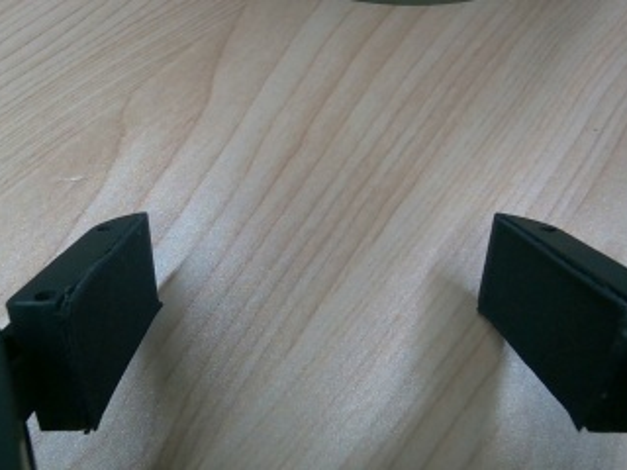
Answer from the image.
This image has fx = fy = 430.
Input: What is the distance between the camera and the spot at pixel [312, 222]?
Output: 4.4 in
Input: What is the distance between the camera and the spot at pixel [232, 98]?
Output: 5.0 in
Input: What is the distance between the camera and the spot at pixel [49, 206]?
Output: 4.3 in
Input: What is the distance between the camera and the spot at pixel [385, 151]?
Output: 4.8 in
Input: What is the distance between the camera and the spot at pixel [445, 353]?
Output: 3.9 in
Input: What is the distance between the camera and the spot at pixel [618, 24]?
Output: 6.0 in
